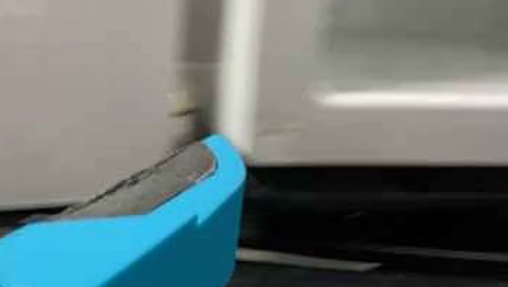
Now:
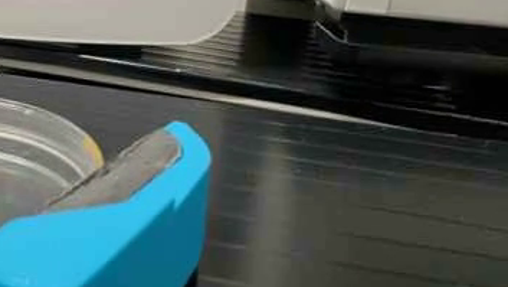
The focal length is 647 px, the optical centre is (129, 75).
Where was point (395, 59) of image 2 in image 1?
[311, 200]
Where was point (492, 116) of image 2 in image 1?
[403, 244]
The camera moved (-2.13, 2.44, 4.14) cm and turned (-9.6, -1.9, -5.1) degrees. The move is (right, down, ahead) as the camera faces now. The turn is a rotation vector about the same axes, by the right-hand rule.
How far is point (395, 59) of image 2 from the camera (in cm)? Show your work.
In image 1: (311, 200)
Lens distortion: small
Without the rotation = (311, 200) rotated by (9.6, 1.9, 5.1) degrees = (324, 107)
Parallax in x = 324 - 395 = -71 px
Pixels from centre = 324 - 129 = 195 px
Depth = (focal length * move right - pixels from centre * move ahead) / parallax = (647 * (-2.13) - 195 * 4.14) / (-71) = (-1378.11 - 807.3) / (-71) = -2185.41 / (-71) = 30.8 cm
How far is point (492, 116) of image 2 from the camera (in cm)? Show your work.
In image 1: (403, 244)
Lens distortion: small
Without the rotation = (403, 244) rotated by (9.6, 1.9, 5.1) degrees = (408, 158)
Parallax in x = 408 - 492 = -84 px
Pixels from centre = 408 - 129 = 279 px
Depth = (focal length * move right - pixels from centre * move ahead) / parallax = (647 * (-2.13) - 279 * 4.14) / (-84) = (-1378.11 - 1155.06) / (-84) = -2533.17 / (-84) = 30.2 cm
